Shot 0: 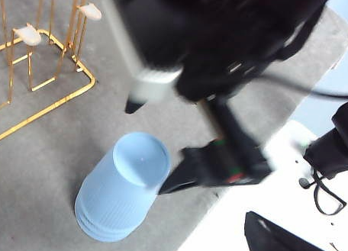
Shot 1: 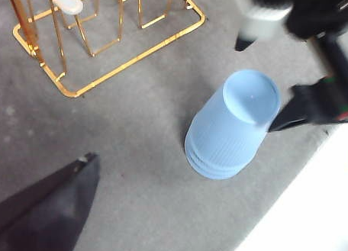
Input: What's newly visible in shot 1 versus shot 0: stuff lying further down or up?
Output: Down
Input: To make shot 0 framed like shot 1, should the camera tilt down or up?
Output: Down
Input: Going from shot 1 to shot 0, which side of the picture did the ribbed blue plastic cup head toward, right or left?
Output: Left
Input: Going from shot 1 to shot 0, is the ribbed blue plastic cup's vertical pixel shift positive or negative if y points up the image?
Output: Negative
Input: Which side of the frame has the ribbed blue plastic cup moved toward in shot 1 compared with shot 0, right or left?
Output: Right
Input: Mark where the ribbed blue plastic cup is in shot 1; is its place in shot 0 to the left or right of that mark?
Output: Left
